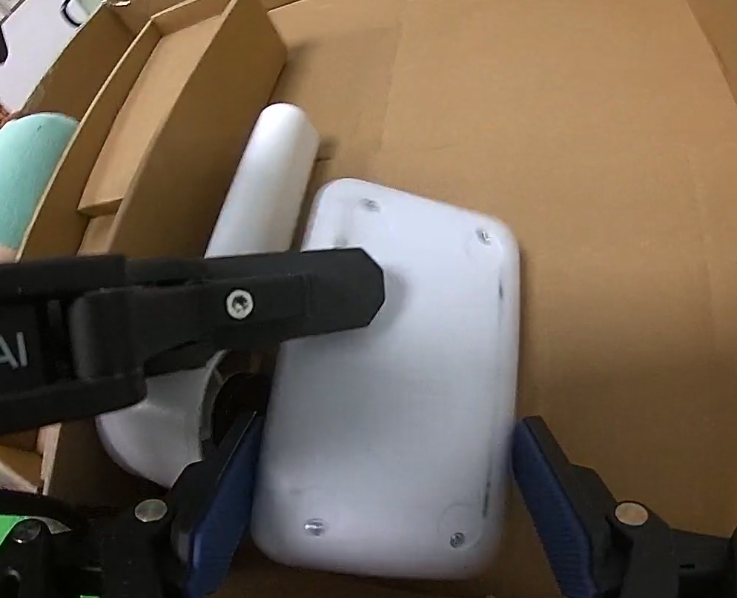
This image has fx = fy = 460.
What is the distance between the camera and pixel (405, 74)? That's 19.0 centimetres.
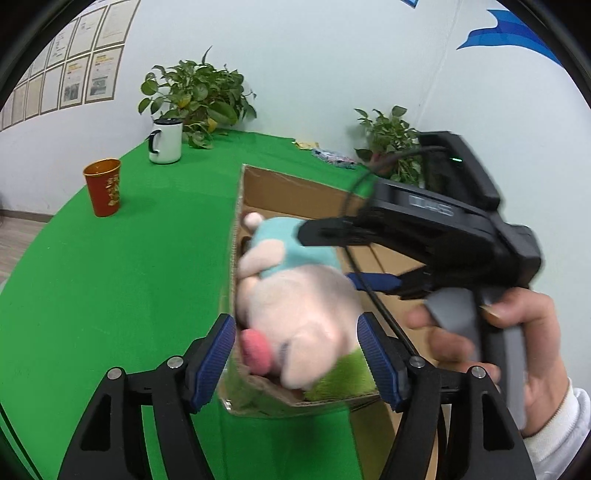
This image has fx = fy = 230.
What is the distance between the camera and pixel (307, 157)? That's 108.9 centimetres.
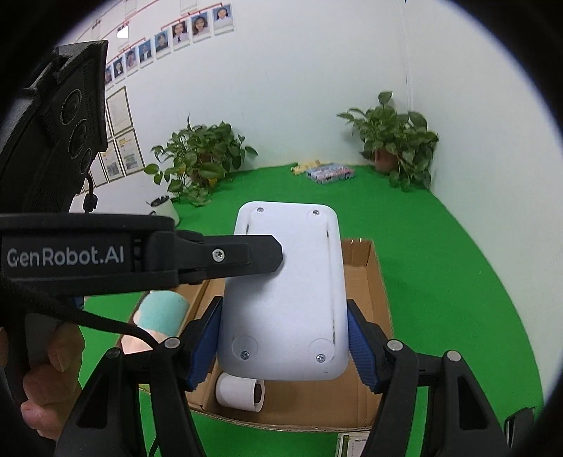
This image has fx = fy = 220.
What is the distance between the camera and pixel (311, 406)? That's 22.6 centimetres.
